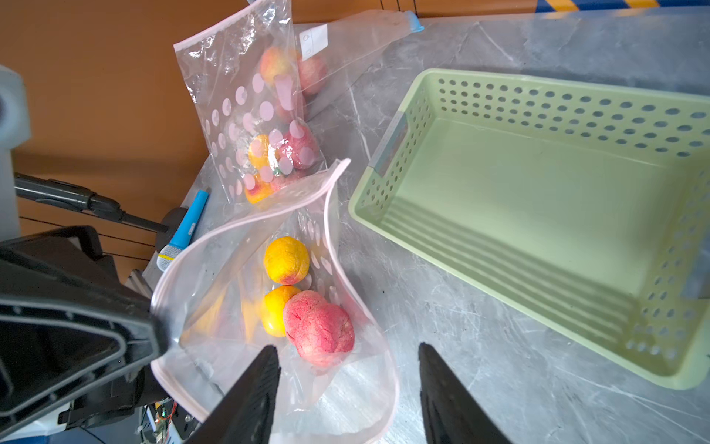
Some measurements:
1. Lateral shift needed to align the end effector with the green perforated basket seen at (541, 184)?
22.9 cm to the right
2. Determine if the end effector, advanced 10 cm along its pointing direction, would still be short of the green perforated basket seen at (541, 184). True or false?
true
